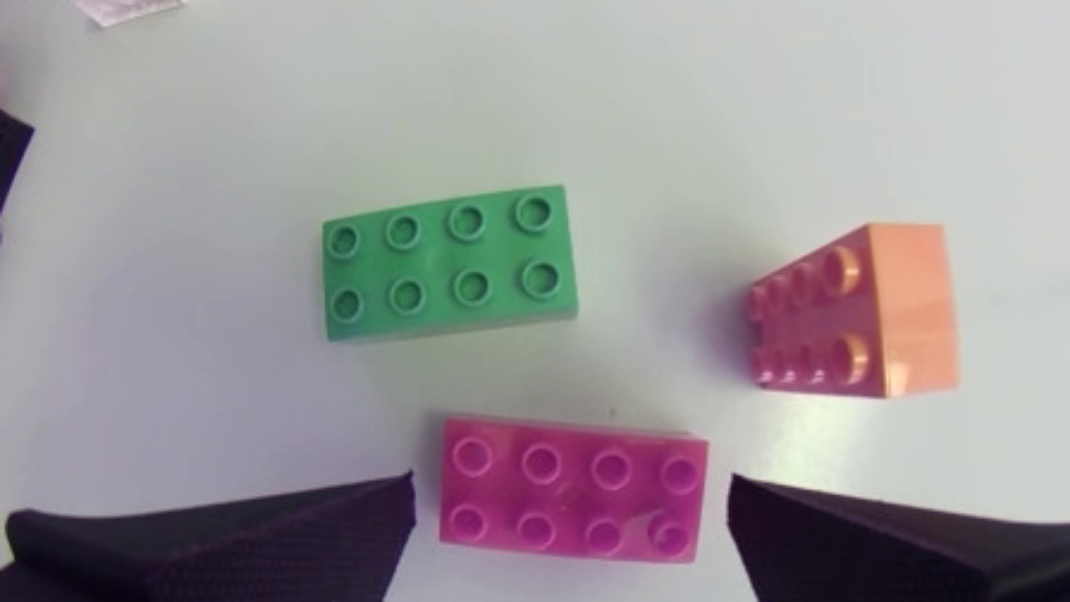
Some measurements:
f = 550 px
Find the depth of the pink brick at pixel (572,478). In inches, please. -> 4.9 inches
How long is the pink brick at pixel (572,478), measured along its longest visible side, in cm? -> 6.3 centimetres
